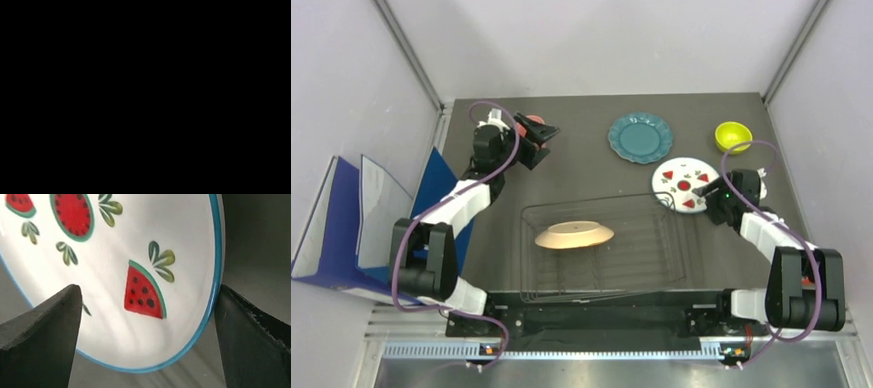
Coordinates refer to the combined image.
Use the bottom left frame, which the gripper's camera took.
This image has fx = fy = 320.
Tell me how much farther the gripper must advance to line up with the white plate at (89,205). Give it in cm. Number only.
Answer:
6.0
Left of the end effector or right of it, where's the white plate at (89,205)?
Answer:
left
